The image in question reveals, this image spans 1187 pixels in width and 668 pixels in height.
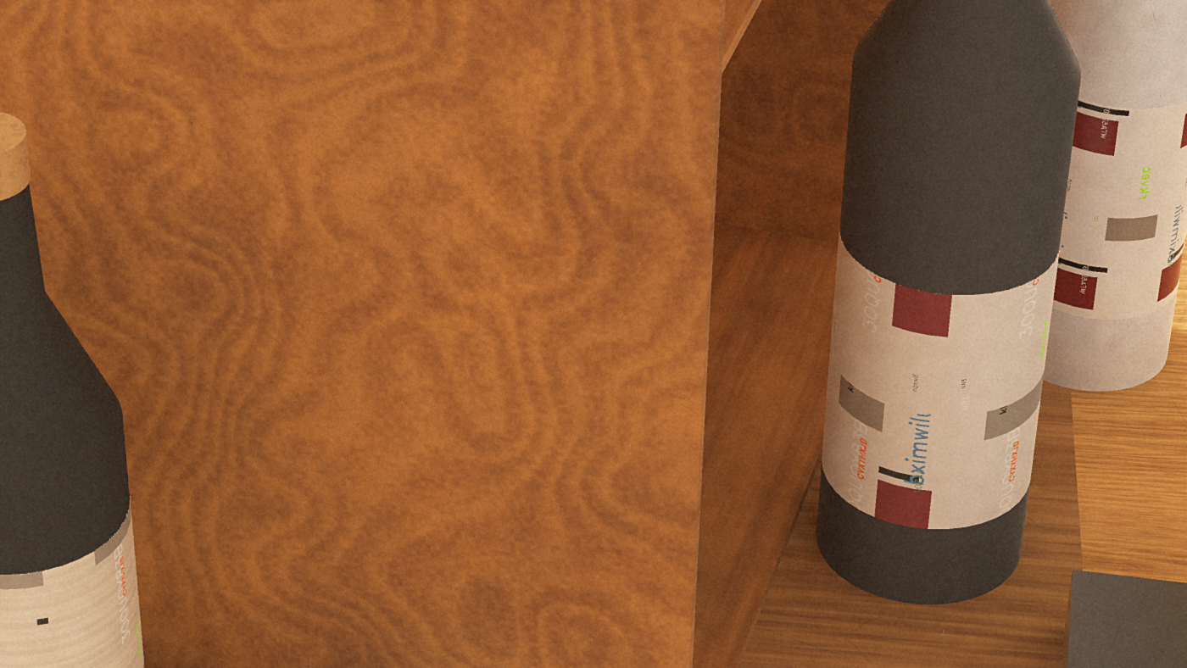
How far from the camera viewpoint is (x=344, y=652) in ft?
3.755

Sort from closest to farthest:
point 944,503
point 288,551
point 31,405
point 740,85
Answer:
point 31,405 < point 288,551 < point 944,503 < point 740,85

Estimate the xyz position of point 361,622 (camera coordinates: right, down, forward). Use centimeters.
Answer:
(-8.8, 11.0, 113.4)

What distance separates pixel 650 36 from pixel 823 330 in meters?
0.467

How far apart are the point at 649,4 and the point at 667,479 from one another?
0.187 meters

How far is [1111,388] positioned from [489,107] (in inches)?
19.12

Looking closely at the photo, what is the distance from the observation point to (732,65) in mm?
1433

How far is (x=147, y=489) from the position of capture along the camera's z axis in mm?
1128

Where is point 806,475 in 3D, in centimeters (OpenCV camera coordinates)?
(9.4, 6.2, 131.1)

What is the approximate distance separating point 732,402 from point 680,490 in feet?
0.999

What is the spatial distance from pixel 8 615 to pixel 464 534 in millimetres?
170

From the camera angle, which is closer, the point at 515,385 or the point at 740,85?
the point at 515,385

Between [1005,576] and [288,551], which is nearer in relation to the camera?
[288,551]

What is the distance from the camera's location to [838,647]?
4.016 feet

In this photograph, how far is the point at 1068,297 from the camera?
53.36 inches

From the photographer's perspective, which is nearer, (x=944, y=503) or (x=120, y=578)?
(x=120, y=578)

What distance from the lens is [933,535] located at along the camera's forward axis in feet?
4.027

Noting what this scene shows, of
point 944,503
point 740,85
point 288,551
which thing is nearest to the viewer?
point 288,551

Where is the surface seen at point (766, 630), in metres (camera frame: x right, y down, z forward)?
(0.071, 0.122, 1.232)

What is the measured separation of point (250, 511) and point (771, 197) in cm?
43.1

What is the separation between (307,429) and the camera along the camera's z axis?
3.574ft

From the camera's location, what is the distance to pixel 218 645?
1.162 meters

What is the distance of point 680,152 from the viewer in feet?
3.212
